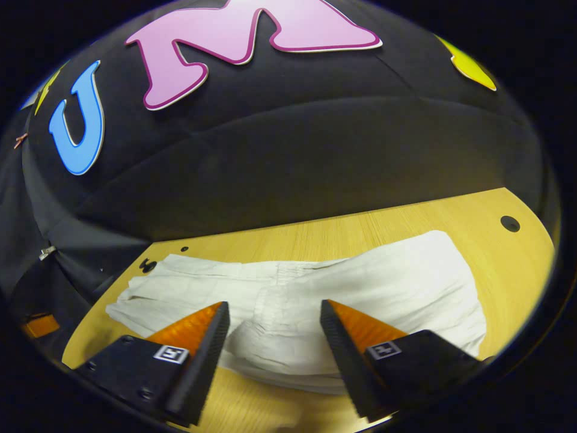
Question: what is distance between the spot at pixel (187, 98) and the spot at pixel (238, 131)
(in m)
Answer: 0.105 metres

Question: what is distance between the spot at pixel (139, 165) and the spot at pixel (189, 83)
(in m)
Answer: 0.215 metres

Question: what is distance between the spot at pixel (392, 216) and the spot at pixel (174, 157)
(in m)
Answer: 0.422 metres

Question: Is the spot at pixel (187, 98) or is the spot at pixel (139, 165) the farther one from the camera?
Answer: the spot at pixel (139, 165)

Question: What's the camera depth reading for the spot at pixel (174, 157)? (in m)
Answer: 0.283 metres

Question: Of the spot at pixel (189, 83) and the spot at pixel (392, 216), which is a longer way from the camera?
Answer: the spot at pixel (392, 216)

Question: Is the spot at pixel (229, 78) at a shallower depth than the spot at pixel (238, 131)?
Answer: yes

